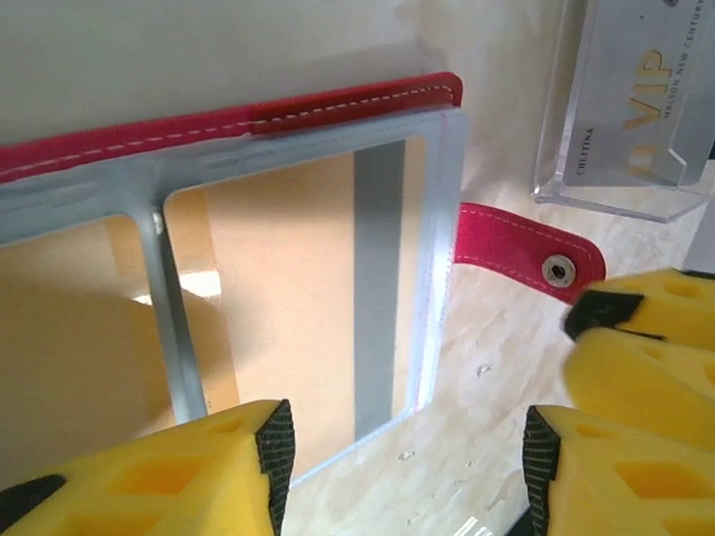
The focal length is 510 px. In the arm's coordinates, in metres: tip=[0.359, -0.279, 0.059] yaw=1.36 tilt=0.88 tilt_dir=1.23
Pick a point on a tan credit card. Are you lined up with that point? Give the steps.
Tan credit card: at (278, 289)
Spot straight below the gripper: (299, 349)
Error right in the image ≈ -0.002 m
Error up in the image ≈ 0.017 m
Image right, in the arm's axes = (cos(yaw), sin(yaw)) = (cos(1.36), sin(1.36)) = (0.209, 0.978)
Image up, in the arm's axes = (-sin(yaw), cos(yaw)) = (-0.978, 0.209)
Move = error right * image right + error up * image up = -0.002 * (0.209, 0.978) + 0.017 * (-0.978, 0.209) = (-0.017, 0.002) m
Target = tip + move = (0.359, -0.279) + (-0.017, 0.002) = (0.342, -0.277) m
Length of the move = sqrt((-0.017)^2 + 0.002^2) = 0.017 m
Lined up (within 0.02 m)? 0.017 < 0.02, so yes
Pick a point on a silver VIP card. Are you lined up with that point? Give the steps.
Silver VIP card: at (660, 83)
Spot straight below the gripper: (299, 349)
Error right in the image ≈ 0.142 m
Error up in the image ≈ 0.033 m
Image right, in the arm's axes = (cos(yaw), sin(yaw)) = (cos(1.36), sin(1.36)) = (0.209, 0.978)
Image up, in the arm's axes = (-sin(yaw), cos(yaw)) = (-0.978, 0.209)
Move = error right * image right + error up * image up = 0.142 * (0.209, 0.978) + 0.033 * (-0.978, 0.209) = (-0.003, 0.146) m
Target = tip + move = (0.359, -0.279) + (-0.003, 0.146) = (0.356, -0.133) m
Length of the move = sqrt((-0.003)^2 + 0.146^2) = 0.146 m
Lined up (within 0.02 m)? 0.146 >= 0.02, so no
